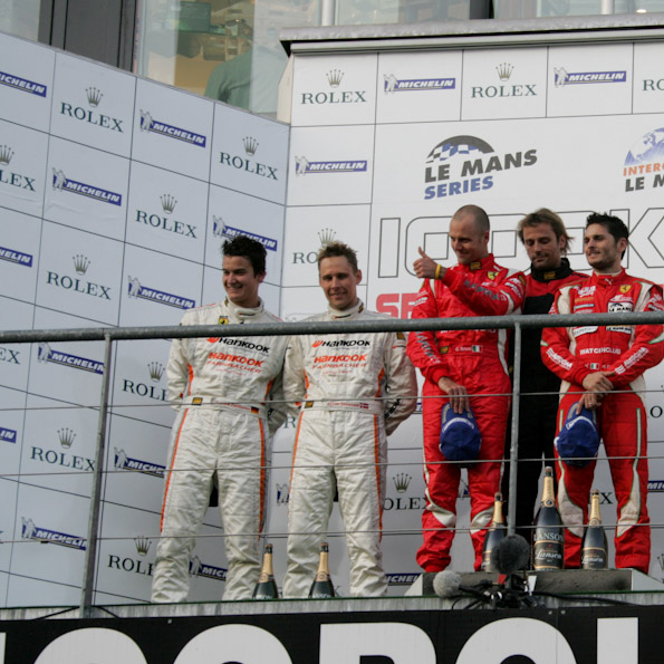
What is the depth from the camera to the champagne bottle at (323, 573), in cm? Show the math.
Edge pixels: (327, 542), (315, 598)
Actual size across the line of sight ≈ 23.1 cm
Size in the image = sqrt((327 - 315)^2 + (598 - 542)^2) = 57 px
Focal length ≈ 3770 px
Depth = focal length * actual size / size in the image = 3770 * 23.1 / 57 = 1527.8 cm
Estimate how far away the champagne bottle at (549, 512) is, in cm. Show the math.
Edge pixels: (551, 467), (547, 570)
Actual size across the line of sight ≈ 39.2 cm
Size in the image = sqrt((551 - 547)^2 + (570 - 467)^2) = 103 px
Depth = focal length * actual size / size in the image = 3770 * 39.2 / 103 = 1434.8 cm
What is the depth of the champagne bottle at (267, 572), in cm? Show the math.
Edge pixels: (266, 544), (265, 600)
Actual size across the line of sight ≈ 22.9 cm
Size in the image = sqrt((266 - 265)^2 + (600 - 544)^2) = 56 px
Depth = focal length * actual size / size in the image = 3770 * 22.9 / 56 = 1541.7 cm
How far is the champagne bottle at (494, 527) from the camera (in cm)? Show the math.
Edge pixels: (501, 495), (483, 572)
Actual size across the line of sight ≈ 30.0 cm
Size in the image = sqrt((501 - 483)^2 + (572 - 495)^2) = 79 px
Depth = focal length * actual size / size in the image = 3770 * 30.0 / 79 = 1431.6 cm
